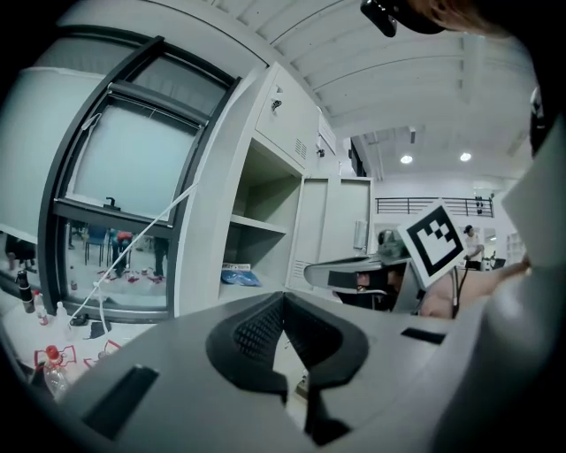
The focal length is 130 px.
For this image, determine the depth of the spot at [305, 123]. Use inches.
around 19.8 inches
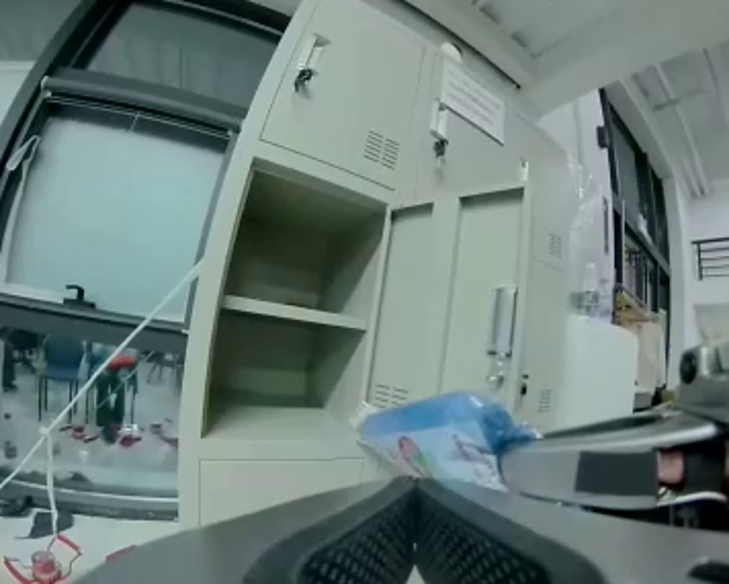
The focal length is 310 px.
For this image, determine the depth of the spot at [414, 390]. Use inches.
around 17.2 inches
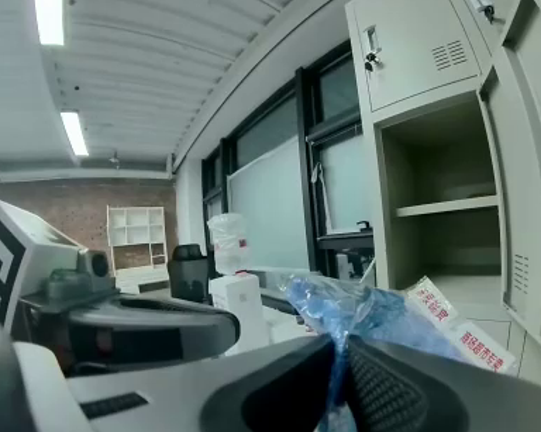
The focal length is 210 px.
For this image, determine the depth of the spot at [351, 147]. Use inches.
around 55.3 inches
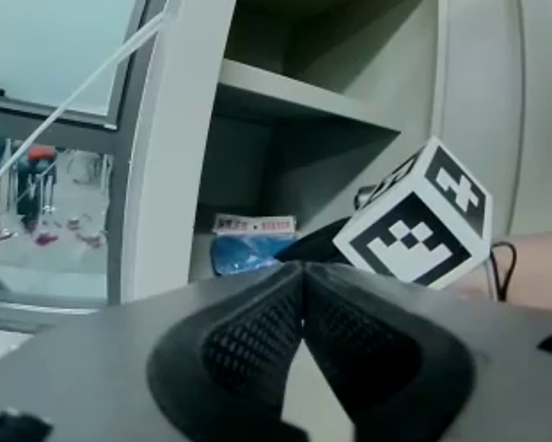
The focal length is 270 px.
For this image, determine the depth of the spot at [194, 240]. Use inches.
around 15.5 inches
